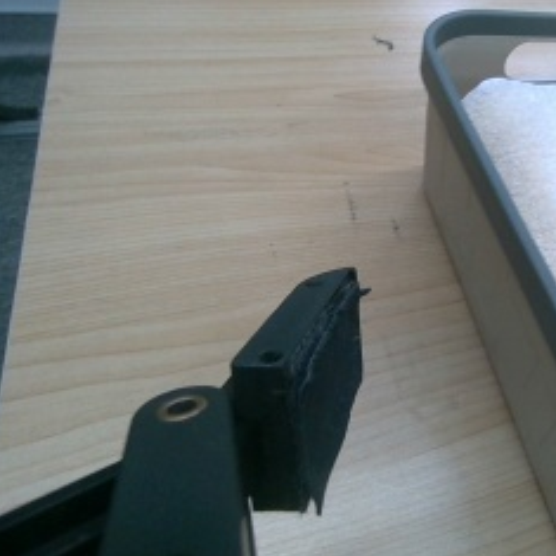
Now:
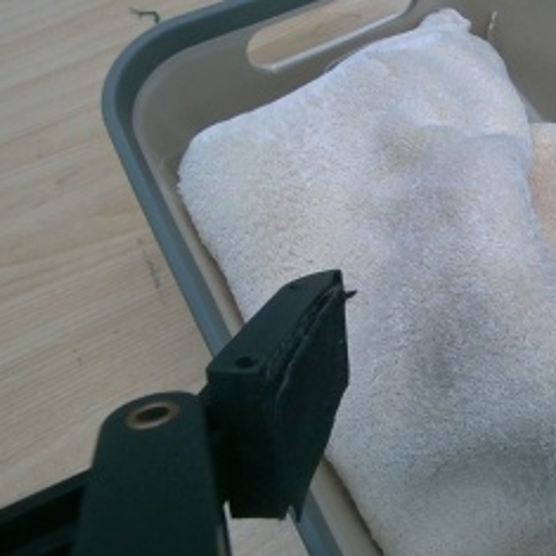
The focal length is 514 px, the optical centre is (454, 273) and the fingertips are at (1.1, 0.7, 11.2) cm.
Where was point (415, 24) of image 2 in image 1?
out of view
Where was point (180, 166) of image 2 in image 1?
[469, 95]
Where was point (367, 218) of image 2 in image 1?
out of view
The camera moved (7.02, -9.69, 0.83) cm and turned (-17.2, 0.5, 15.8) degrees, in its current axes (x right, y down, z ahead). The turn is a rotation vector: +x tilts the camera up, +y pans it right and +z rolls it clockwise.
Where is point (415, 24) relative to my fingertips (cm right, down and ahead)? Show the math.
In image 1: out of view, so can't triangulate
Estimated depth ≈ 24.7 cm
Right of the camera = (x - centre x) × depth / focal length = (415 - 454) × 24.7 / 514 = -1.9 cm
Down from the camera = (y - centre y) × depth / focal length = (24 - 273) × 24.7 / 514 = -12.0 cm
Offset = (right, down, depth) - fingertips = (-1.9, -12.0, 24.7) - (1.1, 0.7, 11.2) = (-3.0, -12.7, 13.5) cm
Between the fingers? no
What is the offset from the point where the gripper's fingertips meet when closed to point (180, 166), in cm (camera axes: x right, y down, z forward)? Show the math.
In image 1: (469, 95)
Lens distortion: small
With the camera's turn undone = (469, 95) rotated by (17.2, -0.5, -15.8) degrees = (386, -98)
Disparity in y = -98 - 166 = -264 px
Pixels from centre = -98 - 273 = -371 px
Depth = (focal length × move down - pixels from centre × move ahead) / disparity = (514 × (-9.69) - (-371) × 0.83) / (-264) = (-4980.66 - (-307.93)) / (-264) = -4672.73 / (-264) = 17.7 cm
Right of the camera = (x - centre x) × depth / focal length = (180 - 454) × 17.7 / 514 = -9.4 cm
Down from the camera = (y - centre y) × depth / focal length = (166 - 273) × 17.7 / 514 = -3.7 cm
Offset = (right, down, depth) - fingertips = (-9.4, -3.7, 17.7) - (1.1, 0.7, 11.2) = (-10.5, -4.4, 6.5) cm
Between the fingers? no
